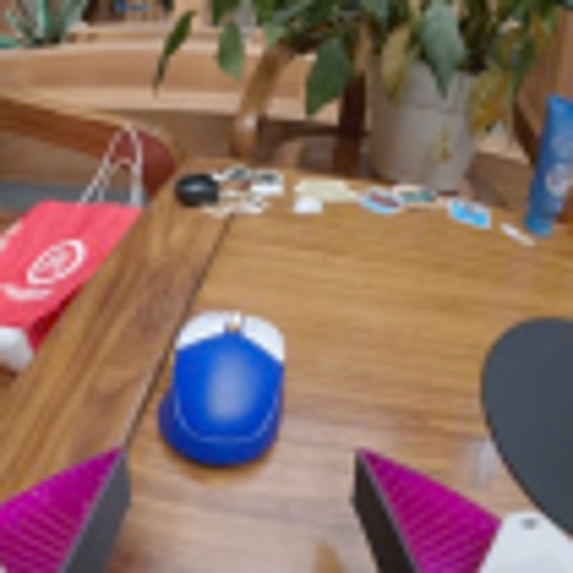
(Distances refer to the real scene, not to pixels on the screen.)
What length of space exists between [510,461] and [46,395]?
0.27 metres

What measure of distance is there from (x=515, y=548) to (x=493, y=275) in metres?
0.35

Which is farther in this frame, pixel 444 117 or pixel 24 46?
pixel 24 46

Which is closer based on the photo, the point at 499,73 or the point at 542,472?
the point at 542,472

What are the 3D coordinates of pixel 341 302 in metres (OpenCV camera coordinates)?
(0.041, 0.012, 0.351)

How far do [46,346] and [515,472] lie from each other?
298 millimetres

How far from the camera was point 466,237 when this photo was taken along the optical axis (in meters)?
0.46

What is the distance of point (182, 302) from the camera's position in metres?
0.33

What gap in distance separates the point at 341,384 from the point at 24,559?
0.22 metres

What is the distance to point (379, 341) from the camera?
321mm

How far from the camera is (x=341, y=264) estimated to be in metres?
0.39

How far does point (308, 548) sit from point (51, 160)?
1.86m

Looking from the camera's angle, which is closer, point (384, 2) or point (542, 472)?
point (542, 472)

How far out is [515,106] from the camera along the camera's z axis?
38.40 inches

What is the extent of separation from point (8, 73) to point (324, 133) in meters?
1.65

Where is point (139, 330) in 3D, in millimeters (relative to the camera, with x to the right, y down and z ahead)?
(-96, 29, 303)

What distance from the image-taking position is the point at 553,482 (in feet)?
0.75

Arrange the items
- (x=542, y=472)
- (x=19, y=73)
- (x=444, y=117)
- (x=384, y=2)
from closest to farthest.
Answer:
(x=542, y=472), (x=384, y=2), (x=444, y=117), (x=19, y=73)

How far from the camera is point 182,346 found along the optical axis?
0.821 feet

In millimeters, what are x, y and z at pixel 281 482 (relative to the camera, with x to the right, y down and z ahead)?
(-1, 97, 224)

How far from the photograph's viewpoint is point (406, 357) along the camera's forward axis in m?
0.31

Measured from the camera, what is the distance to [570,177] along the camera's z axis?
0.46 meters

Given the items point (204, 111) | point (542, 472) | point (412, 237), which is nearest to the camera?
point (542, 472)
